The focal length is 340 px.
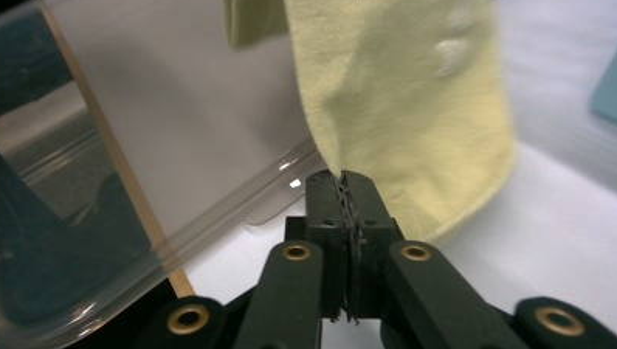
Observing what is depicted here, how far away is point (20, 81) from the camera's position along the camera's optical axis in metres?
0.223

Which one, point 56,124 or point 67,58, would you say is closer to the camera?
point 56,124

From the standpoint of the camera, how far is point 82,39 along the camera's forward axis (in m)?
0.243

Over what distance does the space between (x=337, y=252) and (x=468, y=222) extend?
4.3 cm

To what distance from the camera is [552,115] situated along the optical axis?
0.434 ft

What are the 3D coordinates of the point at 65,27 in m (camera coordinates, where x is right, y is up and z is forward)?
(-0.189, 0.115, 0.260)

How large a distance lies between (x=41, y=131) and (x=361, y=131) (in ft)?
0.612

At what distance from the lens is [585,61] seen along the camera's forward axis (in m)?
0.145

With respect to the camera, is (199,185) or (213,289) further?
(199,185)

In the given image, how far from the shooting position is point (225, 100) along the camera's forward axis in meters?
0.174

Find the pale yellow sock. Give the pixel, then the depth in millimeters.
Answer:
(402, 92), 100 millimeters

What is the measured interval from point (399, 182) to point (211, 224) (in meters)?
0.071

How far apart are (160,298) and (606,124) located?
175 mm

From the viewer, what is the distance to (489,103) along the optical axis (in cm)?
10.4

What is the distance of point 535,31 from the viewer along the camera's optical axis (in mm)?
162

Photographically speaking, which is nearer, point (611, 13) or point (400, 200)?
point (400, 200)

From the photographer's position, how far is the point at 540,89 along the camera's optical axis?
141 millimetres

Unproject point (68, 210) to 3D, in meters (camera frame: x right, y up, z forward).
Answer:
(-0.107, -0.016, 0.149)
